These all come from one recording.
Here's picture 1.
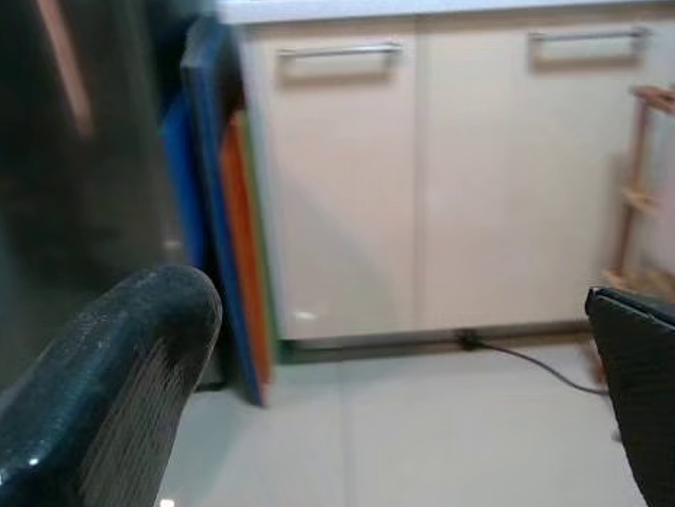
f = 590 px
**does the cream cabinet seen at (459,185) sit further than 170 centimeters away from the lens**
no

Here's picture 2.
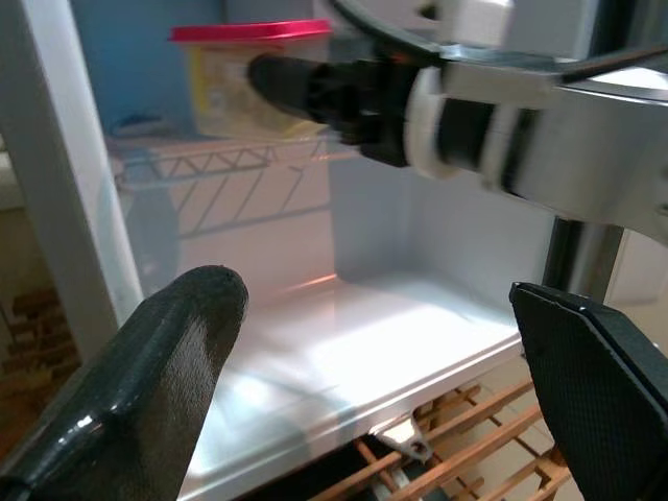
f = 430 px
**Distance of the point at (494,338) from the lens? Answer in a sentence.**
Its depth is about 42.0 centimeters.

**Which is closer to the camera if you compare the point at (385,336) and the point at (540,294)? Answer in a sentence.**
The point at (540,294) is nearer the lens.

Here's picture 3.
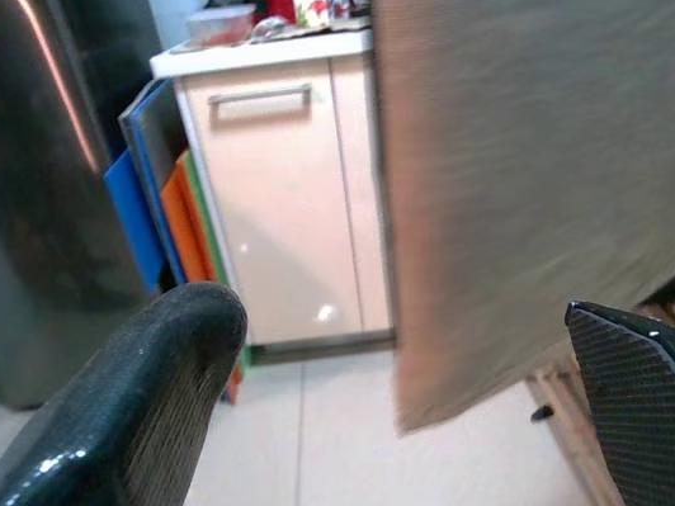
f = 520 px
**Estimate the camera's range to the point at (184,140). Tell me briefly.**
105.6 centimeters.

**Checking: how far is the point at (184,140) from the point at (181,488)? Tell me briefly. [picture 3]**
About 104.9 centimeters apart.

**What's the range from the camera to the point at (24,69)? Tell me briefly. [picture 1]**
About 89.1 centimeters.

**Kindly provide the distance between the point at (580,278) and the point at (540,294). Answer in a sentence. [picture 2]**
That's roughly 34.5 centimeters.

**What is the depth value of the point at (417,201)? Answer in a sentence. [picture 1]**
It's 106.6 centimeters away.

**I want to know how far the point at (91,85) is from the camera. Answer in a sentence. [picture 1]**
Its depth is about 89.7 centimeters.

